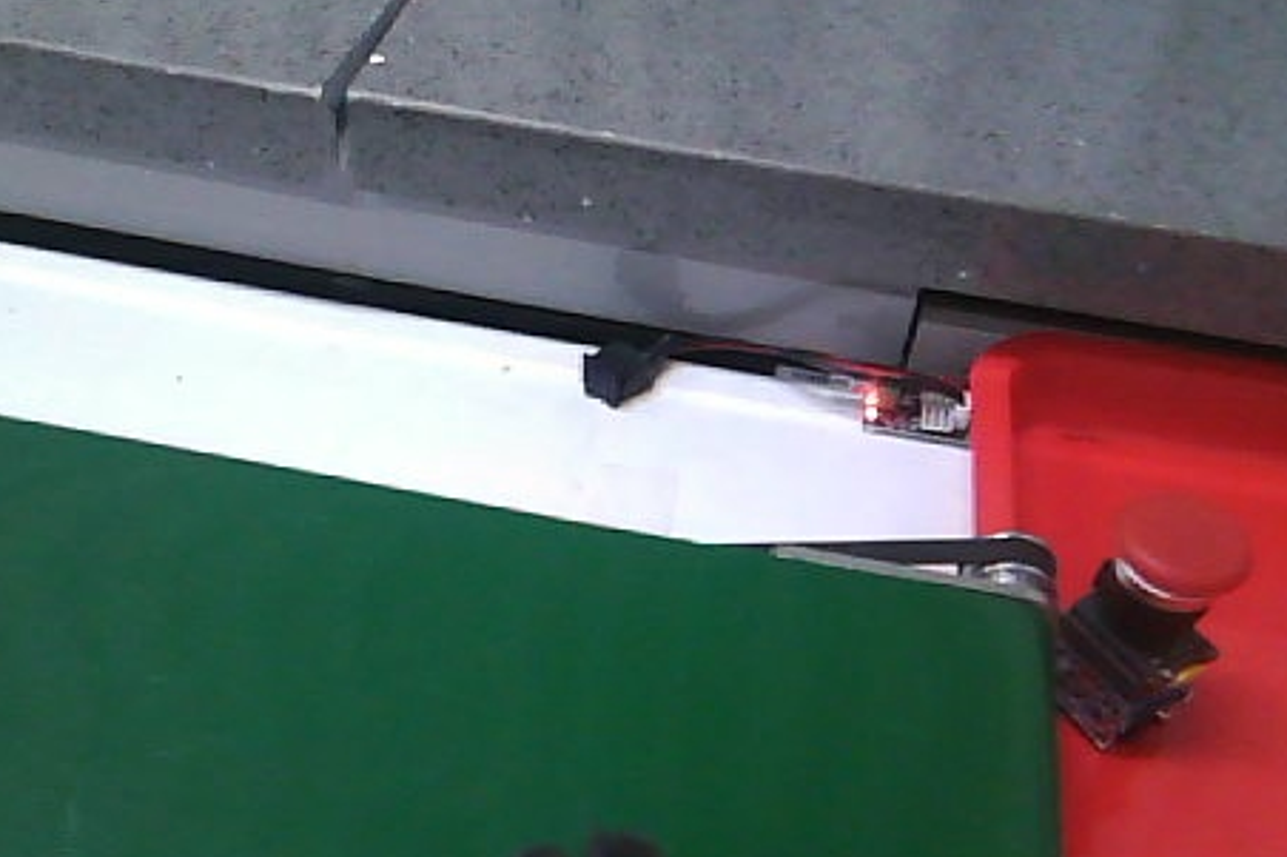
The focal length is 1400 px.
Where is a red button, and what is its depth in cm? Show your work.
Pixel: (1183, 545)
Edge pixels: (1120, 546), (1248, 546)
Size in pixels = 1248 - 1120 = 128 px
Actual size ≈ 3.4 cm
Distance = focal length * actual size / size in pixels = 1400 * 3.4 / 128 = 37.2 cm
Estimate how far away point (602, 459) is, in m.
0.520
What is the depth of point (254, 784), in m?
0.329
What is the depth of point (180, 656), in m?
0.354
